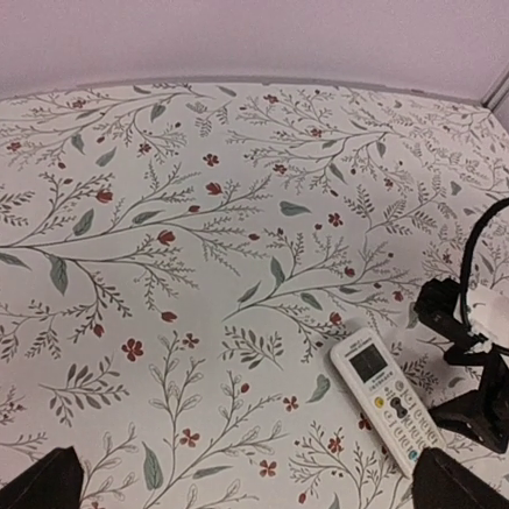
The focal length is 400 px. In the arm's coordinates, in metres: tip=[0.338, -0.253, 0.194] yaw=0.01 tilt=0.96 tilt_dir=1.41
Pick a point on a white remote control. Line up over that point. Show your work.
White remote control: pixel (387, 398)
Going straight down, the gripper lands at: (185, 476)
Error right in the picture ≈ 0.156 m
Error up in the picture ≈ 0.058 m
Picture right, in the arm's axes = (cos(yaw), sin(yaw)) = (cos(0.01), sin(0.01)) = (1.000, 0.010)
Picture up, in the arm's axes = (-sin(yaw), cos(yaw)) = (-0.010, 1.000)
Move = error right * picture right + error up * picture up = 0.156 * (1.000, 0.010) + 0.058 * (-0.010, 1.000) = (0.155, 0.060) m
New position = tip + move = (0.338, -0.253) + (0.155, 0.060) = (0.493, -0.193) m
Length of the move = sqrt(0.155^2 + 0.060^2) = 0.166 m
Lined up before moving (within 0.02 m)? 0.166 >= 0.02, so no
